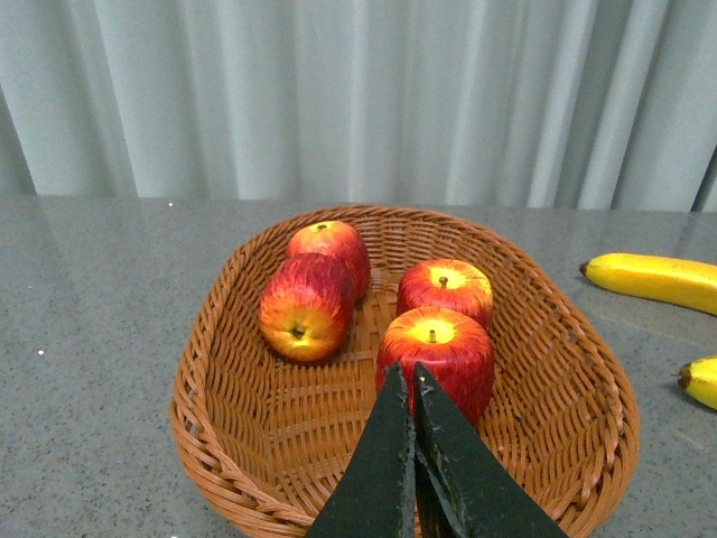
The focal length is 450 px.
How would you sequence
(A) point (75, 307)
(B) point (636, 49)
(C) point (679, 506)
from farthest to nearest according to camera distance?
(B) point (636, 49) > (A) point (75, 307) > (C) point (679, 506)

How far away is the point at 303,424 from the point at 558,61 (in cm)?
53.9

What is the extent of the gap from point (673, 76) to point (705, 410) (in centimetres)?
46.2

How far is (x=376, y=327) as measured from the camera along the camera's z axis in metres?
0.360

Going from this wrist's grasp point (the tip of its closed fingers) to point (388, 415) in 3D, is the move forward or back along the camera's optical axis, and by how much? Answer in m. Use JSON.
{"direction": "back", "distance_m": 0.023}

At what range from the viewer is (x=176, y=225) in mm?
563

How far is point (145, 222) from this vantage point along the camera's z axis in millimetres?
574

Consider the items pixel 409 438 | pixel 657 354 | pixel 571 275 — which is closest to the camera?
pixel 409 438

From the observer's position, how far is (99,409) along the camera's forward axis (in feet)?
0.959

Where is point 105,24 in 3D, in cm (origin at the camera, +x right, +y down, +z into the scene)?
(-30.4, -30.3, 53.4)

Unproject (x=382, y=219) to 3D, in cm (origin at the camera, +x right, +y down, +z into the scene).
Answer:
(2.3, -5.5, 43.3)

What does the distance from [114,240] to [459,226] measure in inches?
15.66

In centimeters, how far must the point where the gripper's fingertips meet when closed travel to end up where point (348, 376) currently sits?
21.4

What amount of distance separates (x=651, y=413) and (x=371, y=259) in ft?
0.839

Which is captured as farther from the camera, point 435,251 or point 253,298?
point 435,251

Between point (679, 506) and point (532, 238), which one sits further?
point (532, 238)

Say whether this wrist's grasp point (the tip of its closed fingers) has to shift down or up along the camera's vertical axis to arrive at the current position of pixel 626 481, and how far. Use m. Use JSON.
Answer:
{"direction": "down", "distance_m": 0.061}

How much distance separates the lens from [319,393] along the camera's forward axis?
0.292m

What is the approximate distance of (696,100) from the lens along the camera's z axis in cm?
56.3

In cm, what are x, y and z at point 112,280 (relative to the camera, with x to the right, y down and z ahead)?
(-24.5, 0.5, 44.3)

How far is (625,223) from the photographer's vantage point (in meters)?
0.596

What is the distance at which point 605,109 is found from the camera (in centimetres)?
58.4

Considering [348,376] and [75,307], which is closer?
[348,376]

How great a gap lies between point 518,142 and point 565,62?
0.111 meters

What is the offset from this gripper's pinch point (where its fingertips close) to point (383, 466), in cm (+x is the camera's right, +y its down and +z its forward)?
(-0.5, 0.7, -3.5)

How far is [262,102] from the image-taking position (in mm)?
594

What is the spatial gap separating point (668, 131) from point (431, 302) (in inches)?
20.54
